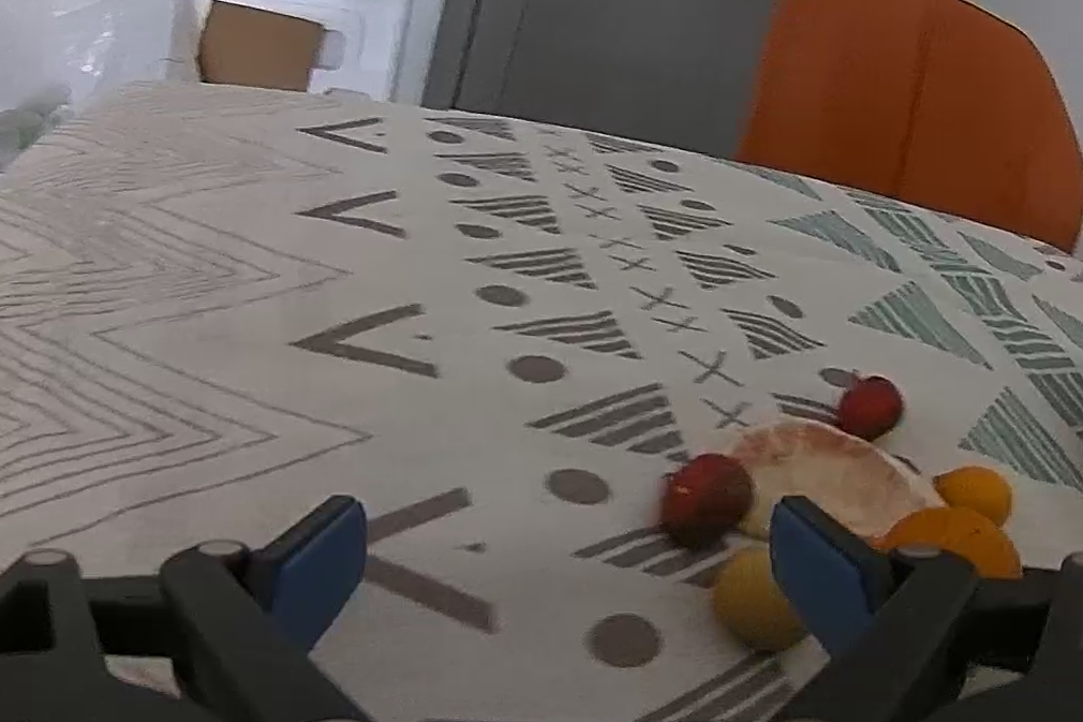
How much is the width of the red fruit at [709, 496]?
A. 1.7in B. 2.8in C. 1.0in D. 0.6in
C
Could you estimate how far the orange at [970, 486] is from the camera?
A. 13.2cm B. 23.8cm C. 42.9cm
B
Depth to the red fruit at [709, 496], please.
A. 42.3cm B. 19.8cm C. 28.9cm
B
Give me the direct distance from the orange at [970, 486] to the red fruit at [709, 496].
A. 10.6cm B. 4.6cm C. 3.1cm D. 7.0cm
A
